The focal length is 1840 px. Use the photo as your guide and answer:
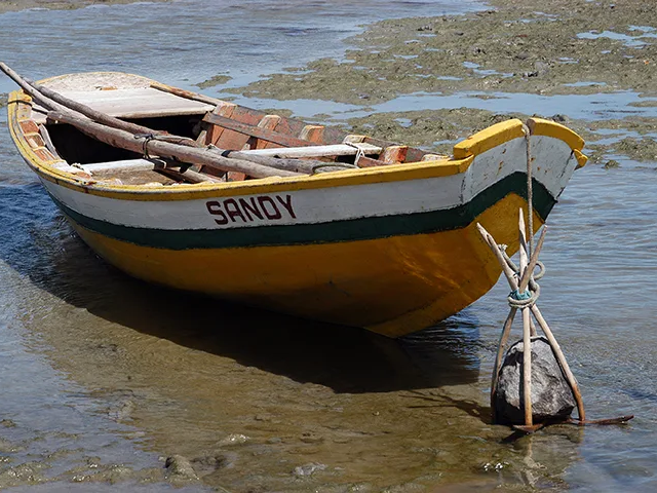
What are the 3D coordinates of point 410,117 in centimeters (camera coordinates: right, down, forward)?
(106, -167, 2389)

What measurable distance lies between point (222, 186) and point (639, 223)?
6.16 meters

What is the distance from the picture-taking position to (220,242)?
11.7 metres

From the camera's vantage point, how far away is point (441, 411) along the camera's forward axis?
1029cm

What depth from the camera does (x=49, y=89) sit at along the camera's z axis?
19.3 meters

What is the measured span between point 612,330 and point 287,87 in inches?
661

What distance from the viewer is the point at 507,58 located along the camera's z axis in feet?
102

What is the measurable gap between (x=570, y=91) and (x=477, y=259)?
16.4 metres

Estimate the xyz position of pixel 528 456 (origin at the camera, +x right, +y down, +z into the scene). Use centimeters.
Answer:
(99, 104, 909)

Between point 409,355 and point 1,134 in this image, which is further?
point 1,134

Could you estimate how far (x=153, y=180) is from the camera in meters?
16.3

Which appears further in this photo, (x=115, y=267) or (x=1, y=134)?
(x=1, y=134)

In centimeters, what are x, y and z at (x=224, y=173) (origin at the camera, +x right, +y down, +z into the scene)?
(-87, -61, 1535)

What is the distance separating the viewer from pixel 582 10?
134 feet

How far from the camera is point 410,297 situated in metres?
11.2

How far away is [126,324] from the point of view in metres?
13.2

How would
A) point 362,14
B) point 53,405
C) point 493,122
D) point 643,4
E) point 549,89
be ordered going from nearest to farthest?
1. point 53,405
2. point 493,122
3. point 549,89
4. point 643,4
5. point 362,14

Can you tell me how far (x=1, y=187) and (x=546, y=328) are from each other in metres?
11.6

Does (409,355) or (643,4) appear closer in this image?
(409,355)

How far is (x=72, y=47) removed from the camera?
37.9 m

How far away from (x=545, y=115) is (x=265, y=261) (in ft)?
41.9

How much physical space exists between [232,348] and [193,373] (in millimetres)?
807

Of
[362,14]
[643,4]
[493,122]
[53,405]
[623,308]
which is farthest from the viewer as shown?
[362,14]
